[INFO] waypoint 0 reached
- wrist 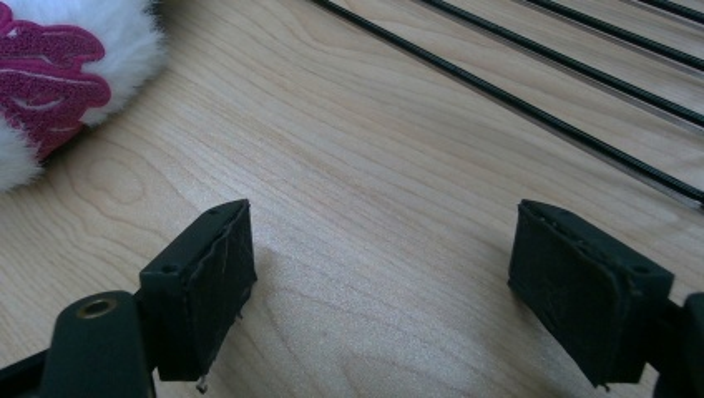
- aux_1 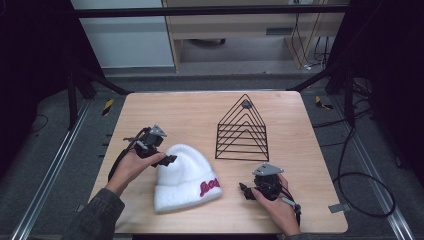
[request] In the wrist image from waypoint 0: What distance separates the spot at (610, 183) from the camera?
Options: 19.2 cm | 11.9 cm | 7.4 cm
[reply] 11.9 cm
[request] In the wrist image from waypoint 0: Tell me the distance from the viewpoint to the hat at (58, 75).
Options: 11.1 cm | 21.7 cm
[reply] 11.1 cm
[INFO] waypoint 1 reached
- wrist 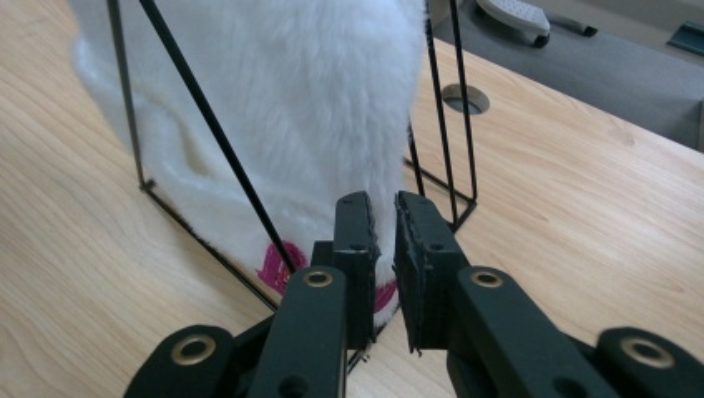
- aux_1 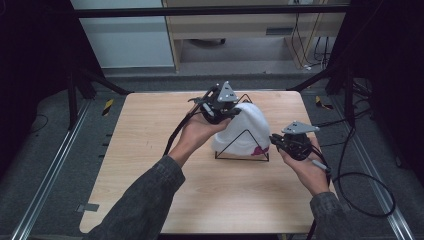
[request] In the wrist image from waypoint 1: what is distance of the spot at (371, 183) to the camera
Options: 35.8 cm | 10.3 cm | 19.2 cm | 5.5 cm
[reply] 10.3 cm
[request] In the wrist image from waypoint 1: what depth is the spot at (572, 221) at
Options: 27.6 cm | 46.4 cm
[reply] 27.6 cm
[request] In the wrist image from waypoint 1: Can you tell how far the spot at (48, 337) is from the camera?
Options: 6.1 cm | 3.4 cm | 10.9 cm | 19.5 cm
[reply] 19.5 cm
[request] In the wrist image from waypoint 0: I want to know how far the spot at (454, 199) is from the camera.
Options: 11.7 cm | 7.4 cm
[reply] 11.7 cm
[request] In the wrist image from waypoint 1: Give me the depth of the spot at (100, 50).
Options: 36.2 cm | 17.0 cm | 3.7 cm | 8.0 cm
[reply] 17.0 cm
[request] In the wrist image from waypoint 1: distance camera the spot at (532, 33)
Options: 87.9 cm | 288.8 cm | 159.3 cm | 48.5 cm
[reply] 159.3 cm
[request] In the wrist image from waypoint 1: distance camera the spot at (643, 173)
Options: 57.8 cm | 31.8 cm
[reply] 31.8 cm
